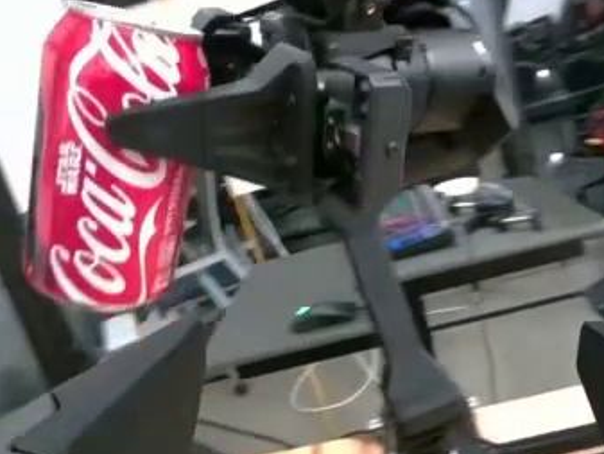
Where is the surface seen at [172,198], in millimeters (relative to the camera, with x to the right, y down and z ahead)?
(-55, -12, 255)

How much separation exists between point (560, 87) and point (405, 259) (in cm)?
275.1

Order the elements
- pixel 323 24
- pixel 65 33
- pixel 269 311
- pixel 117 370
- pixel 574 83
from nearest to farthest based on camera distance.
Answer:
1. pixel 117 370
2. pixel 65 33
3. pixel 323 24
4. pixel 269 311
5. pixel 574 83

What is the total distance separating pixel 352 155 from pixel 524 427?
61.8 cm

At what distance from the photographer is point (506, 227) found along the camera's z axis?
1061 mm

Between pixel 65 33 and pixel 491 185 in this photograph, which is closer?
pixel 65 33

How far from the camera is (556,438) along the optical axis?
66.9cm

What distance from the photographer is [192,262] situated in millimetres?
3039

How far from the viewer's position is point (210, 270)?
2931 mm

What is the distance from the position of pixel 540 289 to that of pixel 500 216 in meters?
2.144

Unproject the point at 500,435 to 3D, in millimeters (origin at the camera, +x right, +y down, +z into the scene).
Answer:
(258, 269, 723)

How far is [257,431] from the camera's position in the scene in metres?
2.578

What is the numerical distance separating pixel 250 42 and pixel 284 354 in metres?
0.818

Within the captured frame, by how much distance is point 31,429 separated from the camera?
0.066m

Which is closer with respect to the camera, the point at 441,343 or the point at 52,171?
the point at 52,171

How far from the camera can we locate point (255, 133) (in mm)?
246

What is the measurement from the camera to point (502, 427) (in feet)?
2.412
